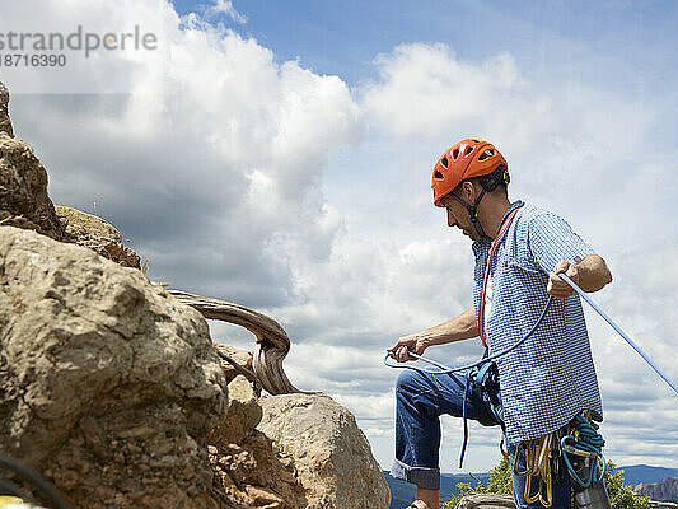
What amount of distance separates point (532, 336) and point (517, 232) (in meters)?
0.81

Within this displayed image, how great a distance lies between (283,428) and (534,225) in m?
2.44

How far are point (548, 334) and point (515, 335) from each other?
0.24 m

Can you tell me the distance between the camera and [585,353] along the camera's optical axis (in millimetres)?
5337

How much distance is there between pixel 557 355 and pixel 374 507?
1779 millimetres

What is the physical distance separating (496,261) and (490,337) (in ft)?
1.99

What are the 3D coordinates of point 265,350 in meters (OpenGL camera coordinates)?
(-0.74, -0.97, -7.16)

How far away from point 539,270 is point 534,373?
757 millimetres

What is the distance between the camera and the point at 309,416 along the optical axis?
214 inches

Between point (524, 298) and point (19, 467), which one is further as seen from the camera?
point (524, 298)

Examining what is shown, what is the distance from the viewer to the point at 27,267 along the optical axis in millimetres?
3008

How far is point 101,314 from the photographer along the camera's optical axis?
2.90m

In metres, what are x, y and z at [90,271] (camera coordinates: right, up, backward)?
(-1.04, -0.07, -3.00)

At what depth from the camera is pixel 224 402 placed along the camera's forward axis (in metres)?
3.32

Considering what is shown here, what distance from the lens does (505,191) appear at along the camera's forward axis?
19.4 ft

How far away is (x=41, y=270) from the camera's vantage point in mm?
2970

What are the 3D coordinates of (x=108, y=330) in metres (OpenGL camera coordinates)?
(-0.93, -0.31, -2.90)

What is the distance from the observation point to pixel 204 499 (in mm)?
3275

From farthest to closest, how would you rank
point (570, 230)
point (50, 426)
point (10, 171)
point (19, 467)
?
point (570, 230) > point (10, 171) > point (50, 426) > point (19, 467)

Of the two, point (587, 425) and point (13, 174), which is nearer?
point (13, 174)

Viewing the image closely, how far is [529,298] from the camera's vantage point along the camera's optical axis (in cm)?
529

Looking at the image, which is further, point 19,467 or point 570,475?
point 570,475

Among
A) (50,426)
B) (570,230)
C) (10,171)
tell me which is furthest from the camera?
(570,230)
